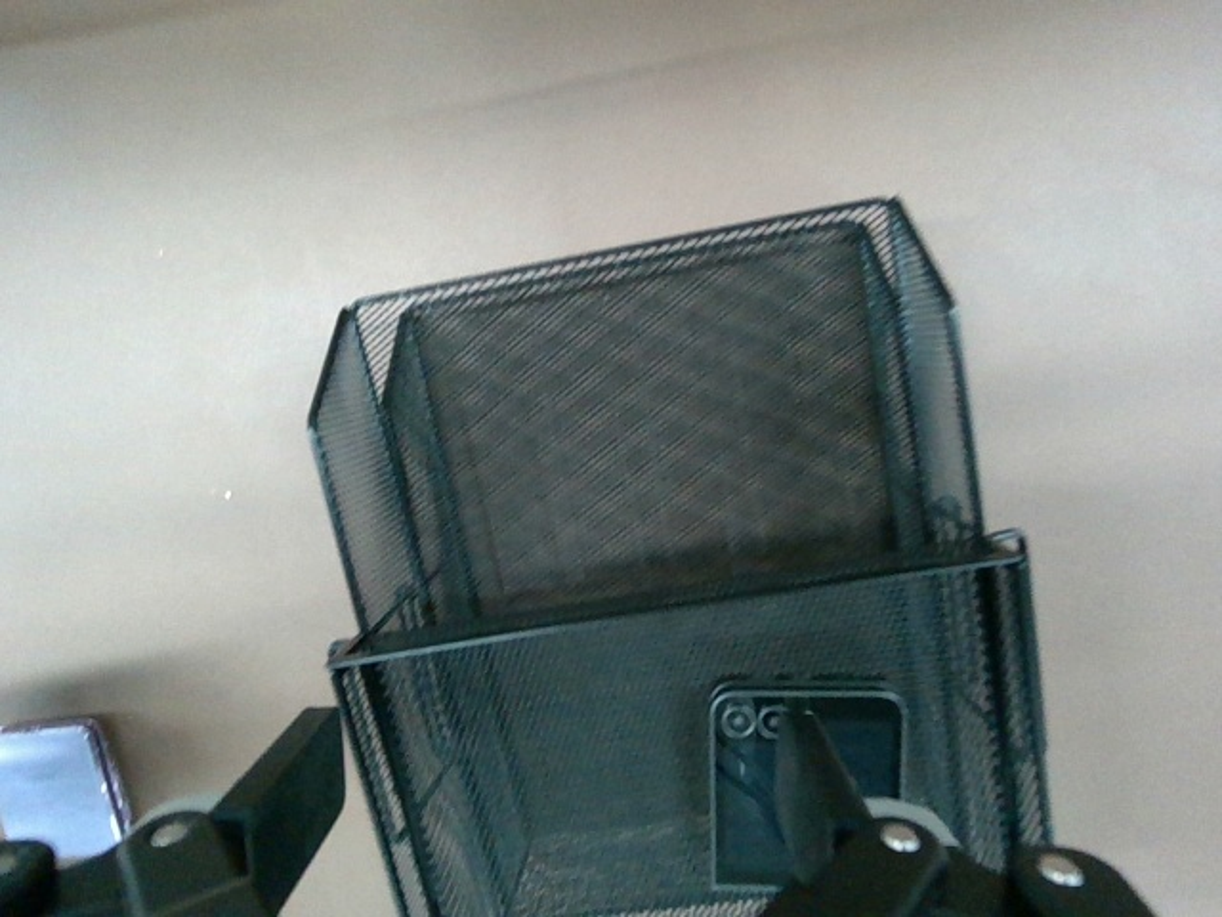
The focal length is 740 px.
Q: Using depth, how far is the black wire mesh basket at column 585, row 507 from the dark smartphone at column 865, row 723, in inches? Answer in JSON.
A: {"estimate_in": 7.5}
